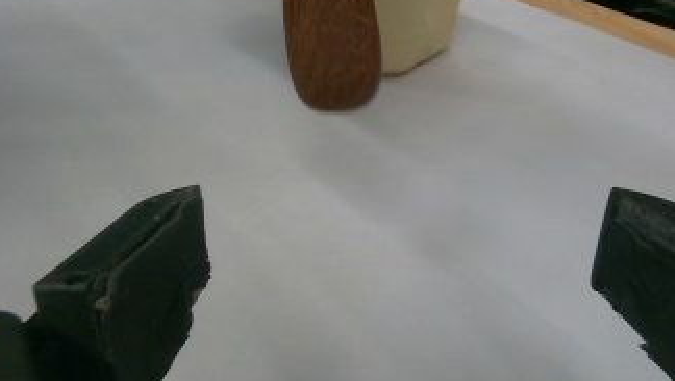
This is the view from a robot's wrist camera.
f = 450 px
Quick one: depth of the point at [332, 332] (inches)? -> 7.3
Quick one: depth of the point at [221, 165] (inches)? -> 10.0
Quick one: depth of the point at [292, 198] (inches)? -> 9.3
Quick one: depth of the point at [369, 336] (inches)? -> 7.3
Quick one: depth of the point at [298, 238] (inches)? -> 8.6
